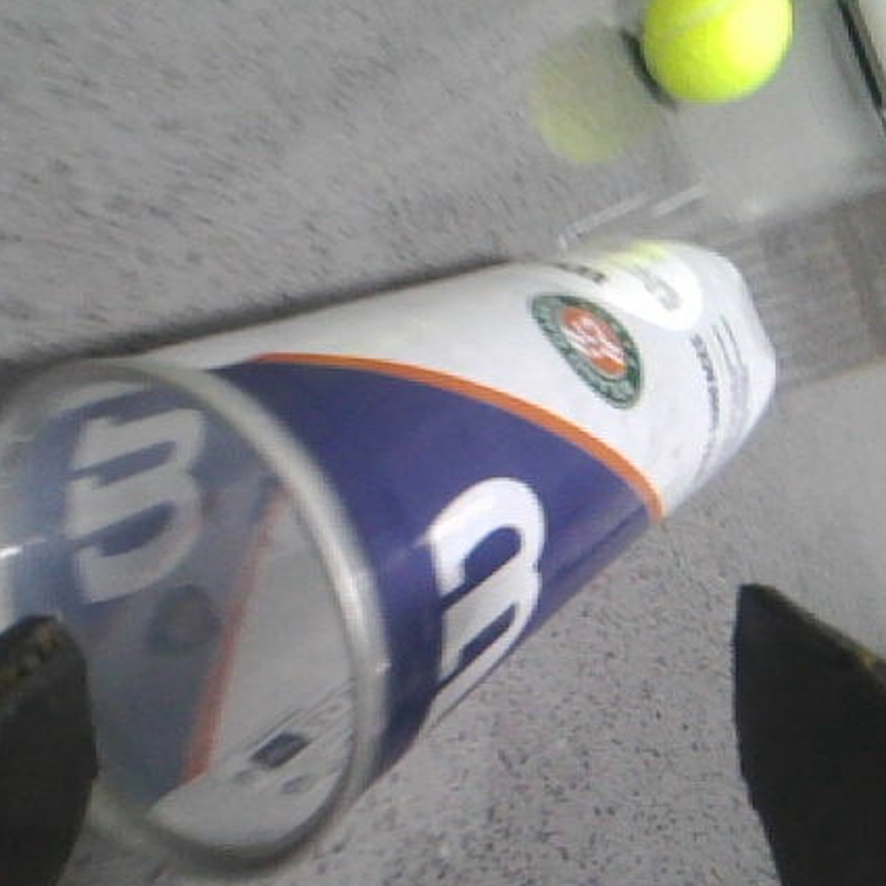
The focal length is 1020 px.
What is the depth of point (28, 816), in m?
0.092
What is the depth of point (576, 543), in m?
0.174
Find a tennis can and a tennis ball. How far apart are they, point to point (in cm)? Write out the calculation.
Tennis can: pixel (332, 584), depth: about 12.4 cm
Tennis ball: pixel (711, 44), depth: about 45.0 cm
Gap across the image: about 23.8 cm
Depth gap = 45.0 - 12.4 = 32.6 cm
Distance = sqrt(gap across the image^2 + depth gap^2) = sqrt(23.8^2 + 32.6^2) = 40.4 cm
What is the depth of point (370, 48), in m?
0.304
